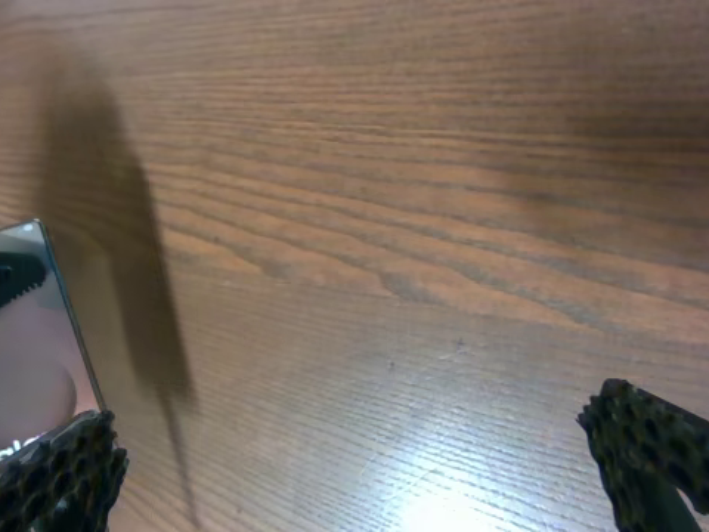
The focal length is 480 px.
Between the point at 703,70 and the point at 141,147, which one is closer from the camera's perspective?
the point at 703,70

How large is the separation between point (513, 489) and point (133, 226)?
12.01 inches

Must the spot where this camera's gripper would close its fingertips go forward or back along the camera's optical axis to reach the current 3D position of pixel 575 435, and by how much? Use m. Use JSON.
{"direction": "forward", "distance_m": 0.123}

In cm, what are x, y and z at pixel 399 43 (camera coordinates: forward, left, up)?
(27.7, -2.6, 12.9)

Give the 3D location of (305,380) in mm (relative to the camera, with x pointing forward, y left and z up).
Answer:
(278, 29, -67)

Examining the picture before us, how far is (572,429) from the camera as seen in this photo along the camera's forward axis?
218mm

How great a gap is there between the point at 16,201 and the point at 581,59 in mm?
465

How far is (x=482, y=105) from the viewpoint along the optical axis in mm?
253

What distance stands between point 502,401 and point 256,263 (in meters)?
0.165

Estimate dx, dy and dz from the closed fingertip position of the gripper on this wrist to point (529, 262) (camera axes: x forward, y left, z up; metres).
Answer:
(0.139, -0.088, 0.036)

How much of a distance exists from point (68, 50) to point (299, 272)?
1.076 feet

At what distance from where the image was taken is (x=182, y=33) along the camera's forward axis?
35.7 cm

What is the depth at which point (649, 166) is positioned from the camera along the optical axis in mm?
218

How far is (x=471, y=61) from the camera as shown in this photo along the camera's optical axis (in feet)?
0.846

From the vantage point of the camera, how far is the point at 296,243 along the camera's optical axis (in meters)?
0.292

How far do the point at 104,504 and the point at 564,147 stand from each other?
231 mm

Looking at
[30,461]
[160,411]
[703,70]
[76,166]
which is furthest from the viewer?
[76,166]

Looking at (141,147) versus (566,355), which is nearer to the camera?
(566,355)

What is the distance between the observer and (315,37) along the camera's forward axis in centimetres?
30.3

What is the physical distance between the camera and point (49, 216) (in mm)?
401

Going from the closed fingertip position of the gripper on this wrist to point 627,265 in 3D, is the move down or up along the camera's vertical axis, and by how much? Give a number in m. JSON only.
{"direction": "up", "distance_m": 0.035}

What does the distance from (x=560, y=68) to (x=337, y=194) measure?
0.132 metres

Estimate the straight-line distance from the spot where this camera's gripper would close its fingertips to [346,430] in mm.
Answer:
178

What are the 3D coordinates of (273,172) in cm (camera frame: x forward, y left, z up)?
(30.5, 5.2, 6.0)

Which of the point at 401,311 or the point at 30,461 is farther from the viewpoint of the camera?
the point at 401,311

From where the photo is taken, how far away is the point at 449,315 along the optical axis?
0.247 m

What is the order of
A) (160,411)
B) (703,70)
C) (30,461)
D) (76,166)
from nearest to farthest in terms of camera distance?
(30,461)
(703,70)
(160,411)
(76,166)
